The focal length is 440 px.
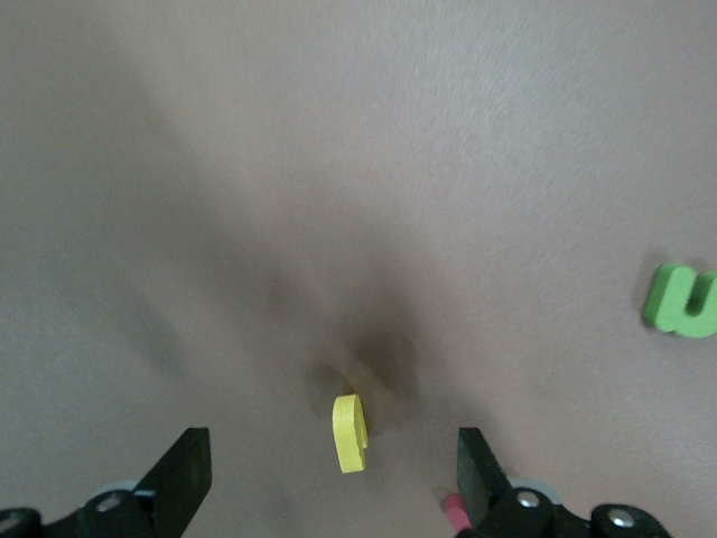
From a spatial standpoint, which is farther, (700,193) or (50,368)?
(50,368)

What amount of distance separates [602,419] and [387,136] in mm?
135

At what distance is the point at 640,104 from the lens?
0.476ft

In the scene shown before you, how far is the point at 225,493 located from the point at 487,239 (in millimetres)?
152

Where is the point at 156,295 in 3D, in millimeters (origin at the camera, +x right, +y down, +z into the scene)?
(-81, 8, 171)

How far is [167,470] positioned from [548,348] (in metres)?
0.135

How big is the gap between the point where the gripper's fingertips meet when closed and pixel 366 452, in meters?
0.020

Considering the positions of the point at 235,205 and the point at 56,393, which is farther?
the point at 56,393

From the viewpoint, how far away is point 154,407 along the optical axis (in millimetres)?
180

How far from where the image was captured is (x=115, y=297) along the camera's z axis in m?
0.172

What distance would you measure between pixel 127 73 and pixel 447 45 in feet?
0.376

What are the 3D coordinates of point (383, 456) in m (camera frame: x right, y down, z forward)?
(0.009, 0.074, 0.176)

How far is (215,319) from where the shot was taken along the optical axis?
0.171 metres

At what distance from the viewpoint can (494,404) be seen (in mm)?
168

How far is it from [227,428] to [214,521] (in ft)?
0.150

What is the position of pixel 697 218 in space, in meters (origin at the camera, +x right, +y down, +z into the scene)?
(0.117, -0.020, 0.150)

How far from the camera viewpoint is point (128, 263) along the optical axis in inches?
6.66

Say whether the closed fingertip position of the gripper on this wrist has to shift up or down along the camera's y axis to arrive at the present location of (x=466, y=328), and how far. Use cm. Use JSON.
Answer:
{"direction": "up", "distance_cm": 4.1}

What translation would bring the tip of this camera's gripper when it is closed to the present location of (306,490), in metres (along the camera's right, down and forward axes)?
(-0.013, 0.029, 0.017)

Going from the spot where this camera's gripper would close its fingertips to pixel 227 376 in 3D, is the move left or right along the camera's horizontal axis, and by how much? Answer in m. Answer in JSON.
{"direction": "left", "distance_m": 0.044}

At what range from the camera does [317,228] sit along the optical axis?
0.528 ft

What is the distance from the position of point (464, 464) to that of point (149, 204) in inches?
5.73

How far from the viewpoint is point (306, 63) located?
15.1 centimetres

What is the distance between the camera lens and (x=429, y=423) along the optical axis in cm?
17.2

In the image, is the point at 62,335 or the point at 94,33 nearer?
the point at 94,33
